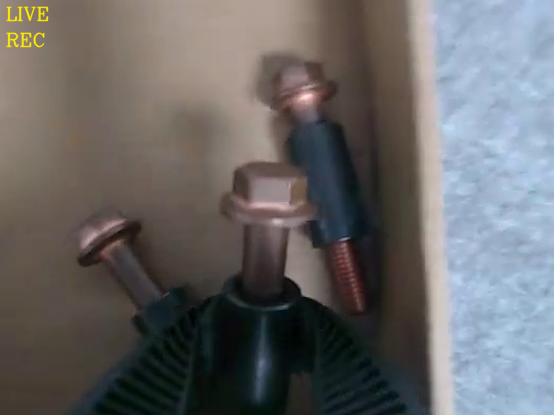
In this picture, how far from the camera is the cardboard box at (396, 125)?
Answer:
approx. 12.8 cm
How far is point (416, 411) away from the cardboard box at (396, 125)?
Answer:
approx. 7.3 cm
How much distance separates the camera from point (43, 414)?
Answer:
approx. 14.7 cm
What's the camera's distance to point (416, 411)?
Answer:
approx. 8.6 cm
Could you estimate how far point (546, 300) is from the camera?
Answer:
approx. 15.2 cm
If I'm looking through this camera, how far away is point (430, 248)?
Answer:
approx. 10.6 cm
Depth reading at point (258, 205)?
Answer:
approx. 9.4 cm
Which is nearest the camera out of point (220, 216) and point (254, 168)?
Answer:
point (254, 168)
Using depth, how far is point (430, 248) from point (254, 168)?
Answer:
approx. 4.4 cm
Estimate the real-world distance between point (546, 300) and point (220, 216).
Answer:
approx. 10.7 cm
